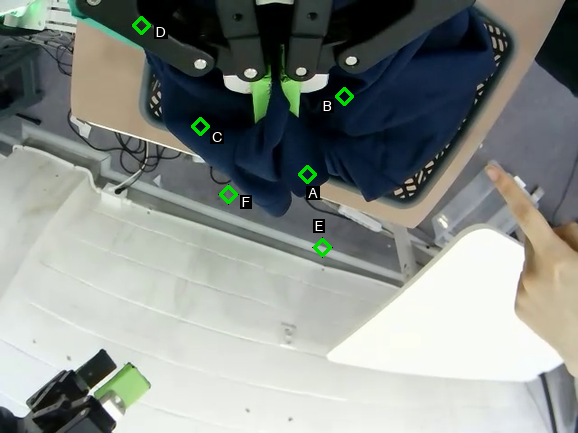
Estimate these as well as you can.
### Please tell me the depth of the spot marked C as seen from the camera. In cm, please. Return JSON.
{"result_cm": 15.4}

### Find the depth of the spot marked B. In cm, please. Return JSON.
{"result_cm": 15.2}

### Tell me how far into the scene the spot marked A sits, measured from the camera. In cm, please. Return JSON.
{"result_cm": 15.5}

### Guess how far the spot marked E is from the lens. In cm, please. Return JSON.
{"result_cm": 183.9}

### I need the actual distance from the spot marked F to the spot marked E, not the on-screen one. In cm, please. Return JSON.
{"result_cm": 61.2}

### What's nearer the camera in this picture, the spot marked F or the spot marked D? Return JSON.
{"result": "spot marked D"}

